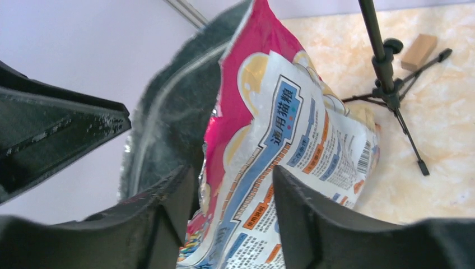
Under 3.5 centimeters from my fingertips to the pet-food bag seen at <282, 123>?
No.
